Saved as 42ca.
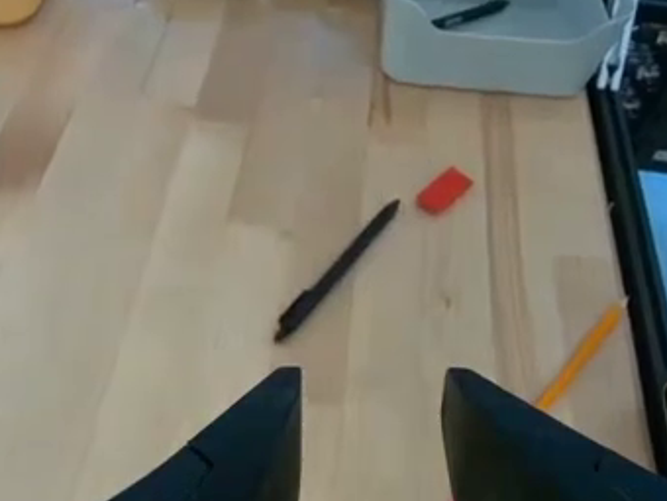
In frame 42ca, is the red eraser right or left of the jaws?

right

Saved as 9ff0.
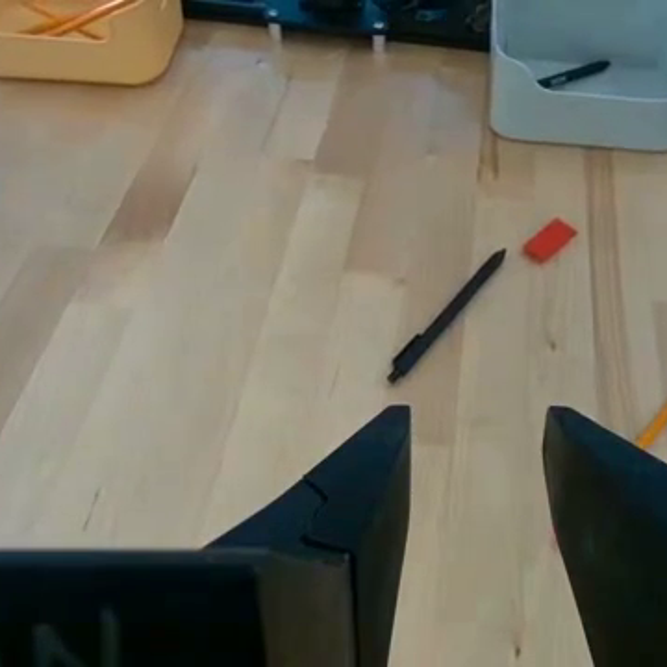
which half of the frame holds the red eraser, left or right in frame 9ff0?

right

